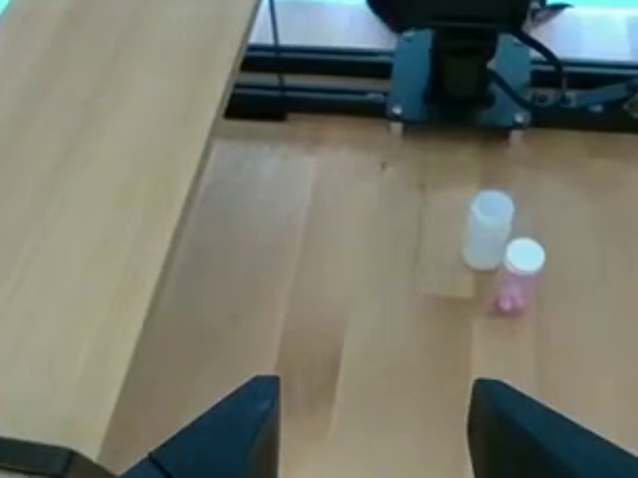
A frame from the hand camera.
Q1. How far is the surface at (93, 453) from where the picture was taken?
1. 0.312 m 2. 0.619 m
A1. 1

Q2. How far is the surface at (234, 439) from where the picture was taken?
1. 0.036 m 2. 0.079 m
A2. 2

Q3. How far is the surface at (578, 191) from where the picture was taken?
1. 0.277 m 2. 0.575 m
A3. 2

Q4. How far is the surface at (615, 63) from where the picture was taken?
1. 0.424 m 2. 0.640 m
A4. 2

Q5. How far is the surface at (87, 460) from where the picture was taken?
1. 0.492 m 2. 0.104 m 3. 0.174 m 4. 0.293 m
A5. 4

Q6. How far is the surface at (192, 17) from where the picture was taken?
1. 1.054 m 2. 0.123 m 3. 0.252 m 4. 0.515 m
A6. 4

